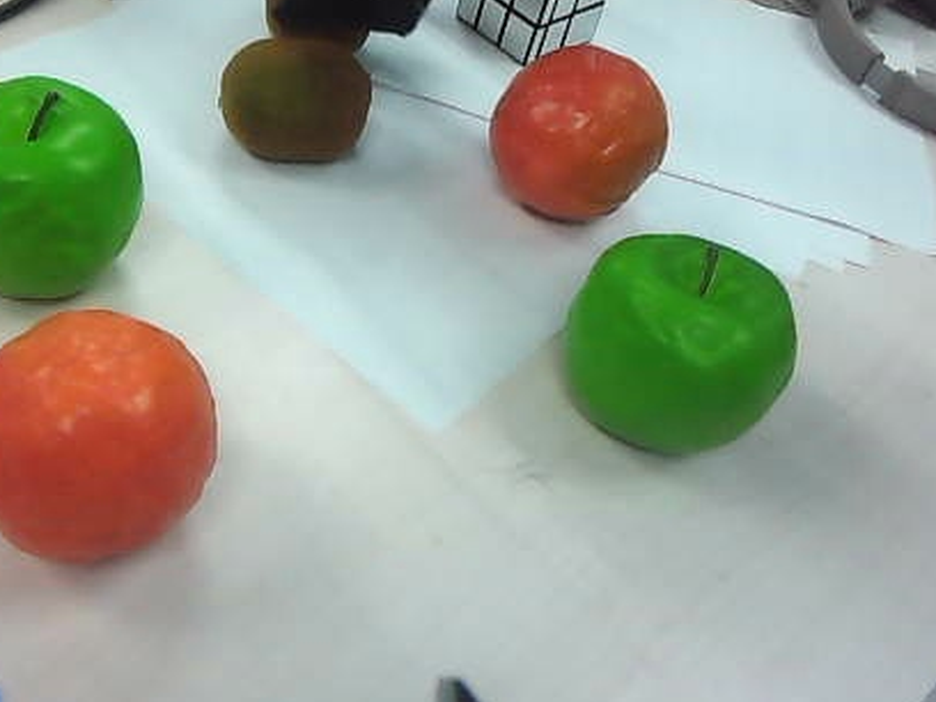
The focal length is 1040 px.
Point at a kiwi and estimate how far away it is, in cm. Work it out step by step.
Position in the image: (292, 92)
Opposite edges: (221, 100), (370, 100)
Size in the image = 370 - 221 = 149 px
Physical size ~ 6.9 cm
Distance = focal length * physical size / size in the image = 1040 * 6.9 / 149 = 48.2 cm
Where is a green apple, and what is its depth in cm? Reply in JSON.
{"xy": [28, 166], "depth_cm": 36.4}
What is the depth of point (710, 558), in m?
0.37
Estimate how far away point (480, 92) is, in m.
0.56
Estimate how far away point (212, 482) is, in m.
0.36
